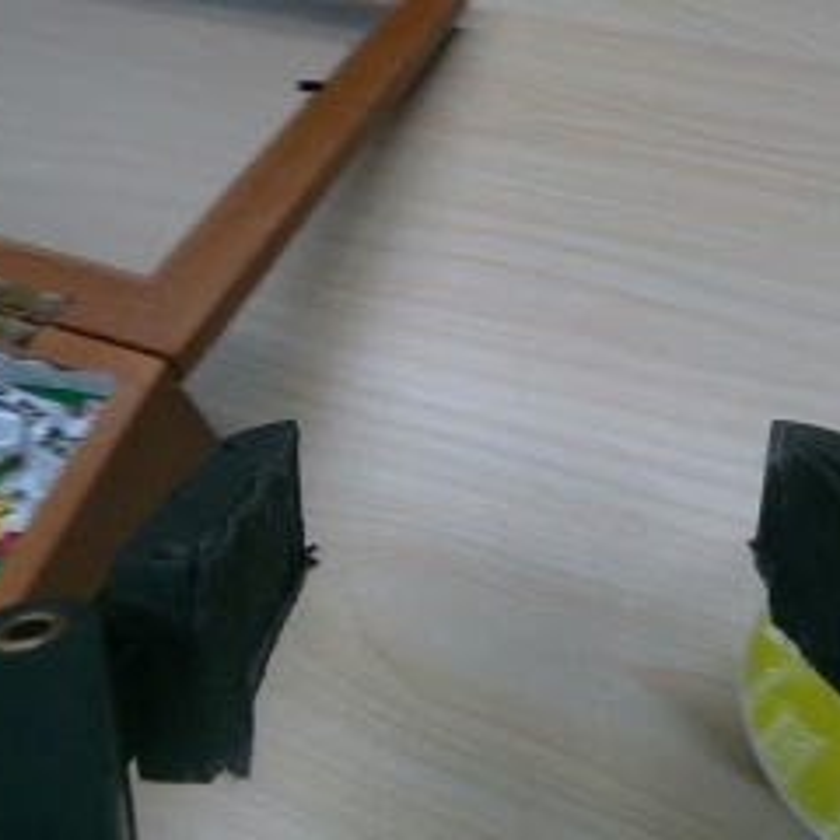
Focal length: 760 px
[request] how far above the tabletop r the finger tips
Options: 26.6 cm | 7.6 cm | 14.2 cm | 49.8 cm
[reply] 7.6 cm
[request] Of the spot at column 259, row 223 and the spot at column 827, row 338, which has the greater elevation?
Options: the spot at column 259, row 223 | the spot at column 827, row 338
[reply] the spot at column 259, row 223
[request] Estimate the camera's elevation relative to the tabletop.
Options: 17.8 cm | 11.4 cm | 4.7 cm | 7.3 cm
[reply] 17.8 cm
